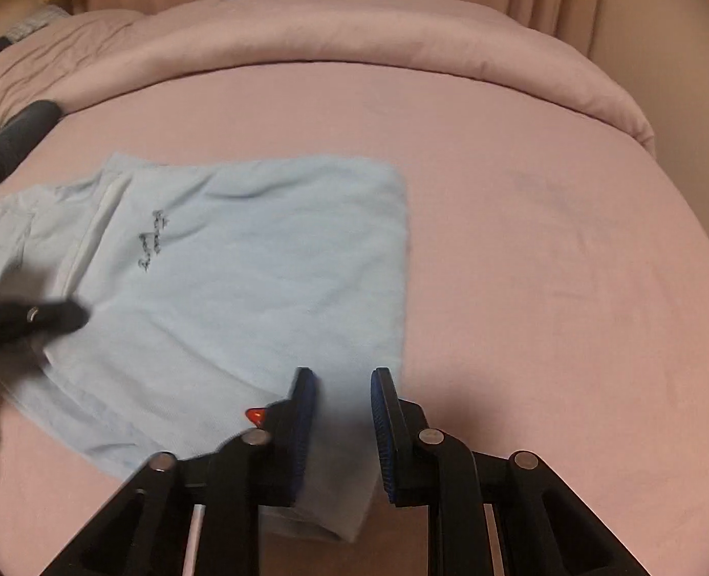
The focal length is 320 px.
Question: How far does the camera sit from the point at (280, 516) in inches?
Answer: 4.2 inches

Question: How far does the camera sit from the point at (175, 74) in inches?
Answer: 16.0 inches

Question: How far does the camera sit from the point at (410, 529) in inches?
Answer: 4.2 inches

